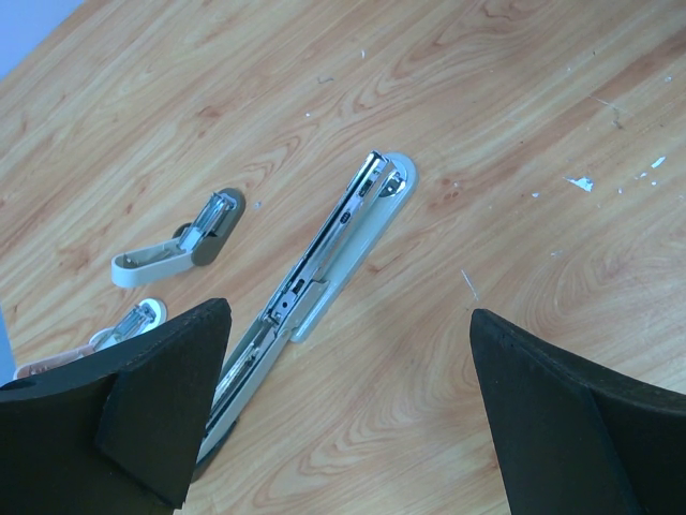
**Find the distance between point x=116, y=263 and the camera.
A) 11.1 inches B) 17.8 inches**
A

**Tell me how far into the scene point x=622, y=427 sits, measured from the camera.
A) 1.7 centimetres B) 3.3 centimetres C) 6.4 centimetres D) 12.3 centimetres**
C

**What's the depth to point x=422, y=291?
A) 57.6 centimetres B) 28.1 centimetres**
B

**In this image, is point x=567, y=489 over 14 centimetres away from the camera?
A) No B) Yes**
A

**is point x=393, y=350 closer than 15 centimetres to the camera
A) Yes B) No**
B

